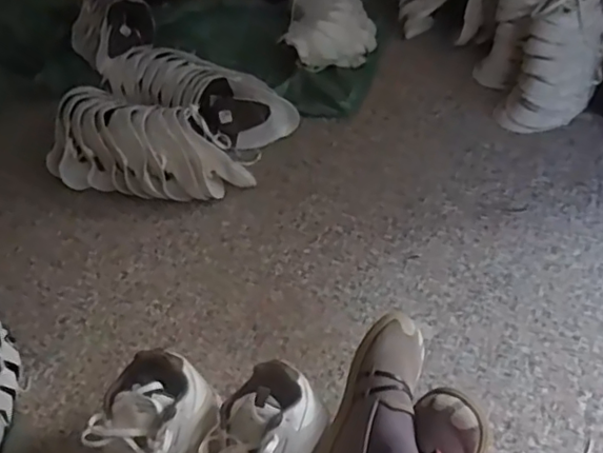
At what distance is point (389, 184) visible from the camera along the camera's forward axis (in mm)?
1243

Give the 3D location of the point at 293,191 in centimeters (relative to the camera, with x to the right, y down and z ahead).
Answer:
(-1.7, -7.2, 125.5)

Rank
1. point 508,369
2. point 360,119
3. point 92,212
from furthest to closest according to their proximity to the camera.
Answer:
point 360,119
point 92,212
point 508,369

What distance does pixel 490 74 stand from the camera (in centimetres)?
147.5

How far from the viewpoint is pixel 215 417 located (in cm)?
77.7

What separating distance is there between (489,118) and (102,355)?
37.46 inches

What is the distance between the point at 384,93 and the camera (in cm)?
148.4

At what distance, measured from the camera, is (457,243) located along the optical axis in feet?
3.677

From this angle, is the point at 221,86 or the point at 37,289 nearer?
the point at 37,289

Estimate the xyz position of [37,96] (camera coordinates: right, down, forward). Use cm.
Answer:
(-64.1, -31.5, 149.5)

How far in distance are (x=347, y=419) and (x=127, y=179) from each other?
2.436ft

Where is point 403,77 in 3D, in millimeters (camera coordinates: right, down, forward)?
(254, -370, 1532)

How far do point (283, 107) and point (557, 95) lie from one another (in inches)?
23.10

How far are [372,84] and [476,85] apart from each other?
9.80 inches

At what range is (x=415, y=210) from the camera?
1.187 m

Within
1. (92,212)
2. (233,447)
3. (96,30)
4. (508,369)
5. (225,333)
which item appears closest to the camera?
(233,447)

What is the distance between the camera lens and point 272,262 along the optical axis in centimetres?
111.3

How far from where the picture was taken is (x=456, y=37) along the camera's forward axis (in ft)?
5.306

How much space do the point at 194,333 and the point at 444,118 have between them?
0.755m

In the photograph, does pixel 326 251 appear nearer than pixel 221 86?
Yes

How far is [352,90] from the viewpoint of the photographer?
1.483 metres

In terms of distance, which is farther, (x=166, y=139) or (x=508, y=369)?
(x=166, y=139)

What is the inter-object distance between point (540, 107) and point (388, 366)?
2.720 feet
